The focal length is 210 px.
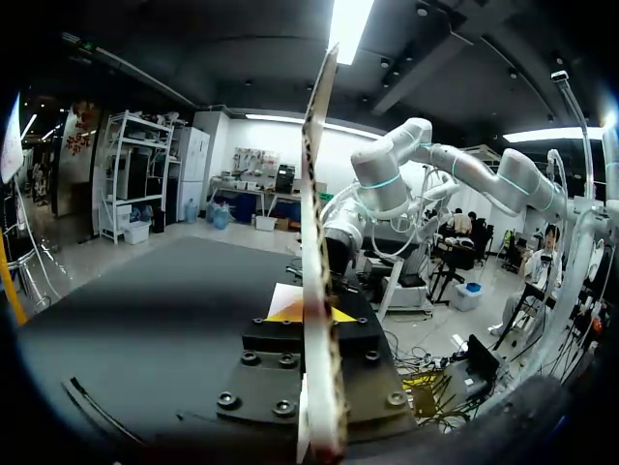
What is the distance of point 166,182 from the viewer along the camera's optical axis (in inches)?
115.95

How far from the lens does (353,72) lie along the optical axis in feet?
9.582

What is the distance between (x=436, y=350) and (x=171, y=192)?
14.743 ft

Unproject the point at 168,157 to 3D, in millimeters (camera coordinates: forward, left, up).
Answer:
(2840, 2538, 1243)

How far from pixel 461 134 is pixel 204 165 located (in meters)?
6.672

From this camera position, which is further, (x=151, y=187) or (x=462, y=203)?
(x=462, y=203)

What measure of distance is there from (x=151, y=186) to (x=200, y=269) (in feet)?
10.925

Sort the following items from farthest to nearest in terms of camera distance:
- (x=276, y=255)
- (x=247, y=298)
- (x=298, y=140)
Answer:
(x=298, y=140) → (x=276, y=255) → (x=247, y=298)

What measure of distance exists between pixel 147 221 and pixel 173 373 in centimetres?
330.8

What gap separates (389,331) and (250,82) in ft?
16.808

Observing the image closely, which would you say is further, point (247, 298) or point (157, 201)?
point (157, 201)

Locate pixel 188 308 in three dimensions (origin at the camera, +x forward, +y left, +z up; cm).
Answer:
(32.5, 24.2, -16.0)

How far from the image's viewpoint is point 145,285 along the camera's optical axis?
34.3 cm

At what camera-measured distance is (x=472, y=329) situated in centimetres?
142.0

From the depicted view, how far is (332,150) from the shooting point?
4.818 meters

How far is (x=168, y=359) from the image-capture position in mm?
194

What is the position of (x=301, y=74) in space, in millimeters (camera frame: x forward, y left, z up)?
(3237, 199, 3047)

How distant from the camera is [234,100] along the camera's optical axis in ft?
13.571

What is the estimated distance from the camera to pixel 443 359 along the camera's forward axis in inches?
39.09

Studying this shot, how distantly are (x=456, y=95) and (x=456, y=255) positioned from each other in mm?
2977

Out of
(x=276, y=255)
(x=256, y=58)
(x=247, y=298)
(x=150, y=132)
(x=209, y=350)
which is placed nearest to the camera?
(x=209, y=350)

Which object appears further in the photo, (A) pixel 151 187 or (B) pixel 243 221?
(B) pixel 243 221

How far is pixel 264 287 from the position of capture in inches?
19.01
